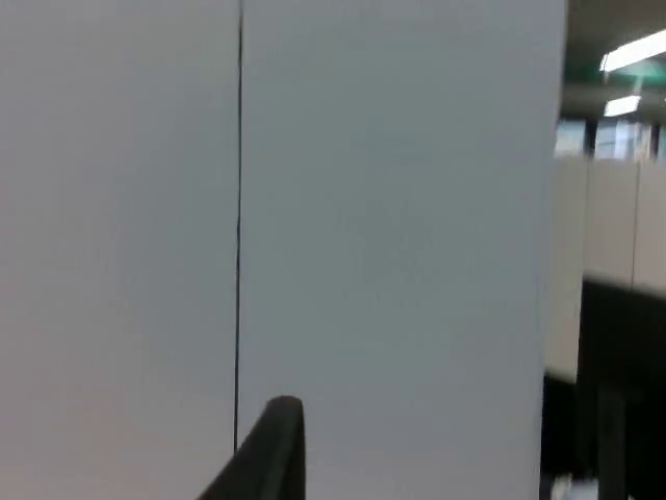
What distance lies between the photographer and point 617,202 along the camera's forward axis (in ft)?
5.941

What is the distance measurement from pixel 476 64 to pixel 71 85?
0.494m

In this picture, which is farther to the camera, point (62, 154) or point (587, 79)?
point (587, 79)

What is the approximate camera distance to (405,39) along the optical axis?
2.617ft

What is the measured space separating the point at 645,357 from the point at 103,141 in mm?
942

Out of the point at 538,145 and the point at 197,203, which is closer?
the point at 197,203

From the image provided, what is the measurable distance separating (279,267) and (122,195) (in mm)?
200

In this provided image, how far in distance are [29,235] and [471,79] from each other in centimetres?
56.9

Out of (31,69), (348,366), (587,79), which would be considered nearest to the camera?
(31,69)

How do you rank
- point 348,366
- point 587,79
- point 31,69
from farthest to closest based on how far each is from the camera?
point 587,79 → point 348,366 → point 31,69

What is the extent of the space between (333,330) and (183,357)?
186 millimetres

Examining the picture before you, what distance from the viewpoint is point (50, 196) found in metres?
0.708

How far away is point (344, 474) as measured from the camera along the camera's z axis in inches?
32.27

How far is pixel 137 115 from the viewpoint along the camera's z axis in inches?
28.67

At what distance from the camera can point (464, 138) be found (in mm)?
830

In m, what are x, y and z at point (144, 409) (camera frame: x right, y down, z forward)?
(-0.222, 0.168, 0.753)

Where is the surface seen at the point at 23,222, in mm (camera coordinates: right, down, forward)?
(-339, -50, 704)

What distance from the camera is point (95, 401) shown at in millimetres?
740

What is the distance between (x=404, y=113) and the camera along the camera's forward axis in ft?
2.647

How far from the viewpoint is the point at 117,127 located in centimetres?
72.4

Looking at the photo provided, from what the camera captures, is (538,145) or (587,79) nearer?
(538,145)

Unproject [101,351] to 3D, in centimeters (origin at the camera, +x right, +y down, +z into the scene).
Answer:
(-26.6, 9.6, 73.7)

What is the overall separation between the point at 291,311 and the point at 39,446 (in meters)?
0.325
